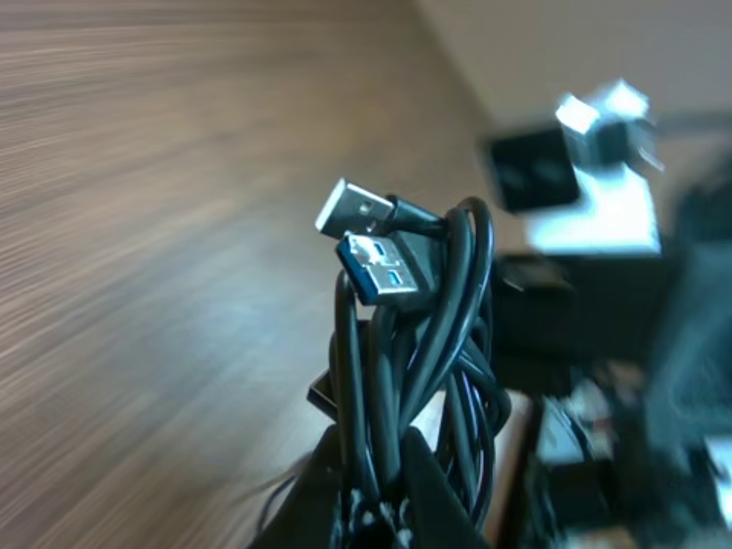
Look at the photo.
Which is farther away in this picture, the surface at x=151, y=221 or the surface at x=587, y=217? Answer in a sentence.
The surface at x=151, y=221 is the farther one.
Relative to the camera, is the surface at x=449, y=110 nearer than the surface at x=182, y=325? Reply YES or NO.
NO
Along the viewing direction, how far away is the surface at x=195, y=253 (m)? Tell me briefly.
0.332 m or so.
camera to the surface at x=231, y=282 distance pls
Measure in m. Tell me briefly.
0.342 m from the camera.
What distance is the surface at x=25, y=81 from the camera at (m)? Answer in a sentence.
I'd estimate 0.301 m.
Give me the direct distance from the surface at x=195, y=253 to the surface at x=182, y=325. Measure in m. Answer in a sentence.
It's about 0.054 m.
